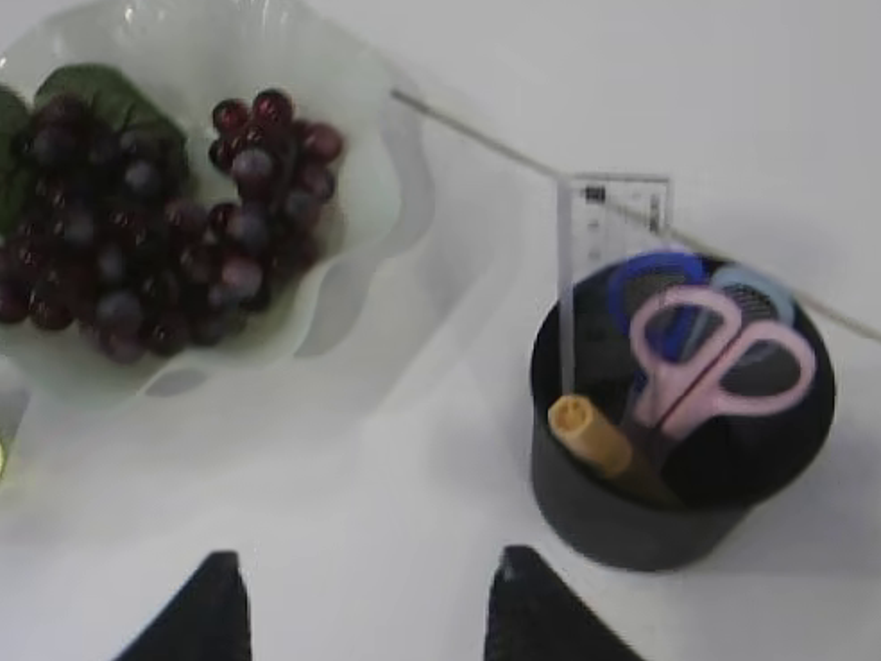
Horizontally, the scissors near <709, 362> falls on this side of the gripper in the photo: right
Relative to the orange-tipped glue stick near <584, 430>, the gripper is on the left.
